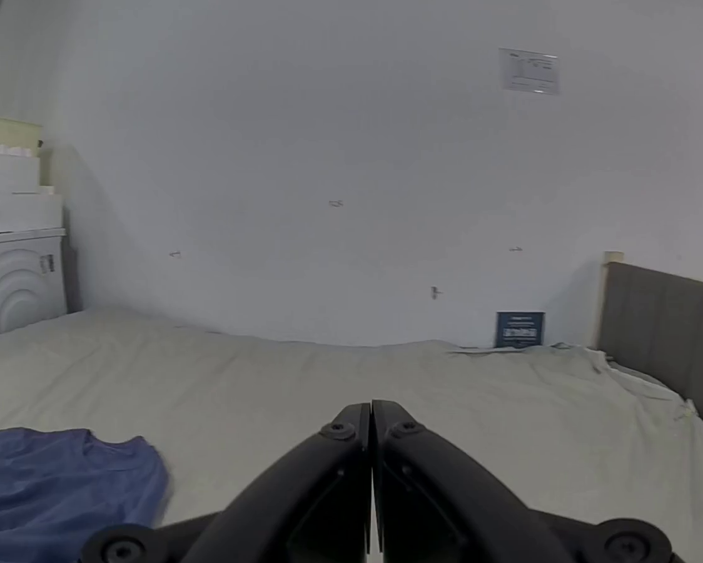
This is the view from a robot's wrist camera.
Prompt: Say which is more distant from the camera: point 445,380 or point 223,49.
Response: point 223,49

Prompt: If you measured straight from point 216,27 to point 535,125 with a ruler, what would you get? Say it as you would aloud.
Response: one hundred twenty-eight centimetres

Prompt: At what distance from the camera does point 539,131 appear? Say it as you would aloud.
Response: one hundred three centimetres

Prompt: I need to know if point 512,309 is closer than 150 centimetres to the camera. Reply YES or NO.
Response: YES

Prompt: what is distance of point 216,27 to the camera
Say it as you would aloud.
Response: one hundred twelve centimetres

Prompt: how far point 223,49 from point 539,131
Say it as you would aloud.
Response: one hundred twenty-two centimetres

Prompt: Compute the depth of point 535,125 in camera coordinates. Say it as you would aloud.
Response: one hundred two centimetres

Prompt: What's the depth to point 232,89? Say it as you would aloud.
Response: one hundred fifteen centimetres

